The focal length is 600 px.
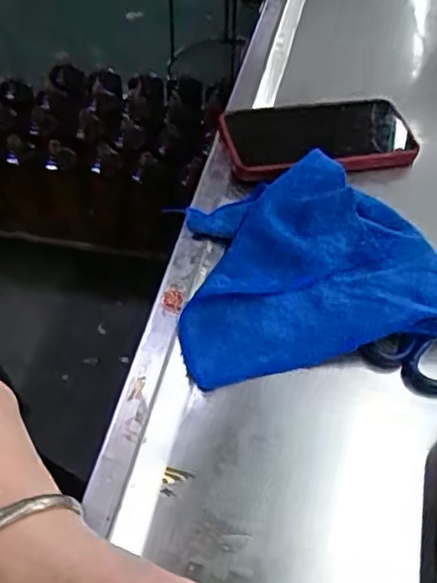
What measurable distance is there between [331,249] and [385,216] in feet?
0.20

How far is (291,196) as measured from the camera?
1.630ft

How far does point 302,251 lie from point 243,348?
92 mm

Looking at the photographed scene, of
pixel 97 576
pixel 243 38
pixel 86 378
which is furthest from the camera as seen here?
pixel 243 38

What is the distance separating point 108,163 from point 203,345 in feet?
2.82

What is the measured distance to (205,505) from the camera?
34.9 cm

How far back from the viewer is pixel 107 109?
52.39 inches

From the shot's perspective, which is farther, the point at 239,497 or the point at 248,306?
the point at 248,306

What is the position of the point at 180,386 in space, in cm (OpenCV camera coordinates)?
(-2.6, 6.5, 40.4)

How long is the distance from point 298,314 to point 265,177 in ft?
0.44

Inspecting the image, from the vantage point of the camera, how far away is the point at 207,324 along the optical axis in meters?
0.43

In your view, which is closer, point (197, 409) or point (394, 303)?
point (197, 409)

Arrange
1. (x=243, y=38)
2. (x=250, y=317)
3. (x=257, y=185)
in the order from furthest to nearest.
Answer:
(x=243, y=38)
(x=257, y=185)
(x=250, y=317)

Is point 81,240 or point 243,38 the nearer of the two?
point 81,240

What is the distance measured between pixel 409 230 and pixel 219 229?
0.482ft

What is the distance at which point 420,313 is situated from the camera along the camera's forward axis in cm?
42.6

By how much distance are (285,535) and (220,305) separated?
0.17m

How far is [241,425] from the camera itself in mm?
387

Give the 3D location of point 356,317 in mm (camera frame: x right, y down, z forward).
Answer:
(96, 19, 431)

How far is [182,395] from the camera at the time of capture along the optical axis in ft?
1.31

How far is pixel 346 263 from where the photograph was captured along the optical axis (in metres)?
0.47

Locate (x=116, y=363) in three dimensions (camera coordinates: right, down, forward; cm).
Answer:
(-21.9, 15.6, 127.2)

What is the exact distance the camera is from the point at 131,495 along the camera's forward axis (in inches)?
13.60
